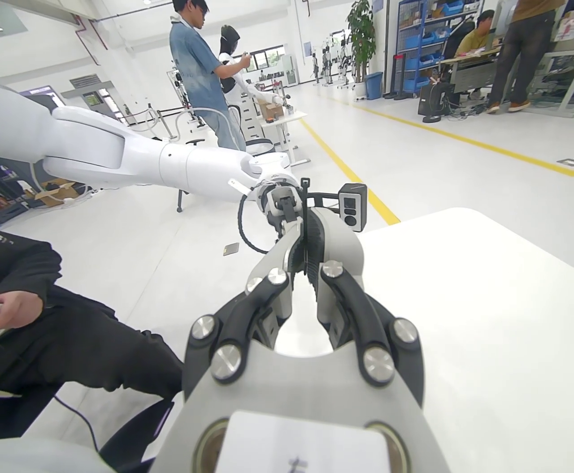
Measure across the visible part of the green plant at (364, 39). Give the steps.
Real size ≈ 46.4 cm
Edges: (352, 42), (375, 38)
Apparent size = sqrt((375 - 352)^2 + (42 - 38)^2) = 23 px
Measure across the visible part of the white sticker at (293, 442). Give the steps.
Real size ≈ 3.5 cm
Edges: (223, 442), (385, 442)
Apparent size = 385 - 223 = 162 px
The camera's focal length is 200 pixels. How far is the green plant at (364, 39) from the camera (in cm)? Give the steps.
Distance from the camera = focal length * real size / apparent size = 200 * 46.4 / 23 = 403.5 cm
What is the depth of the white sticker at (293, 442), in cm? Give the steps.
Distance from the camera = focal length * real size / apparent size = 200 * 3.5 / 162 = 4.3 cm
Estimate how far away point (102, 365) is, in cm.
49.7
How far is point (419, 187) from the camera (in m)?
1.81
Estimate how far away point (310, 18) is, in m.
5.35
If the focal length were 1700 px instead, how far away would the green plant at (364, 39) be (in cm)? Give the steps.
Distance from the camera = focal length * real size / apparent size = 1700 * 46.4 / 23 = 3429.6 cm
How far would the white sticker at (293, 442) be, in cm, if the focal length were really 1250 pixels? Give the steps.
Distance from the camera = focal length * real size / apparent size = 1250 * 3.5 / 162 = 27.0 cm
